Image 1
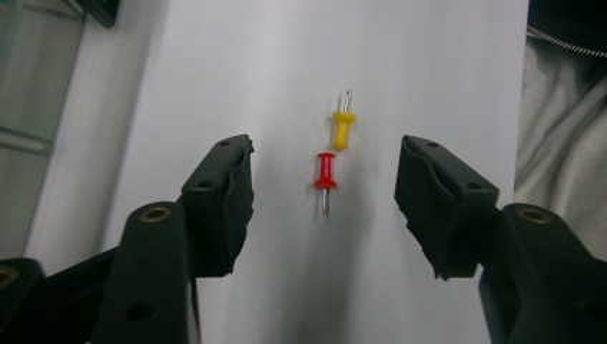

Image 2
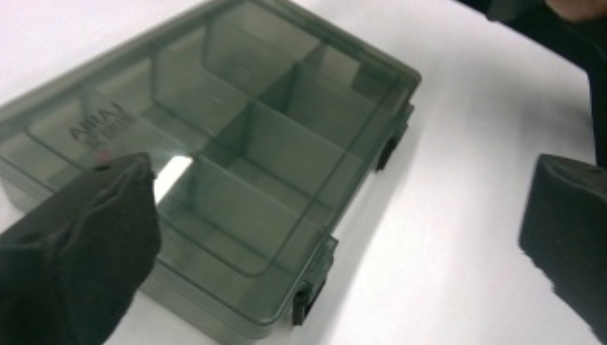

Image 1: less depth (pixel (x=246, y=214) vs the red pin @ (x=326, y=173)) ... pixel (x=246, y=214)
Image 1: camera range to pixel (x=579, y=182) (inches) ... 6.7
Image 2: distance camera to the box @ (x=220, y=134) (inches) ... 7.7
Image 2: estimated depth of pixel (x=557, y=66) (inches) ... 18.7
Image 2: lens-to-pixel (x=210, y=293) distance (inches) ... 5.6
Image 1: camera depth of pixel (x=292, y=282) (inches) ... 4.5
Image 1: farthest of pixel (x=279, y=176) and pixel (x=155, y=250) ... pixel (x=279, y=176)
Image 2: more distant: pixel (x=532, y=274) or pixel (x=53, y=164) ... pixel (x=532, y=274)
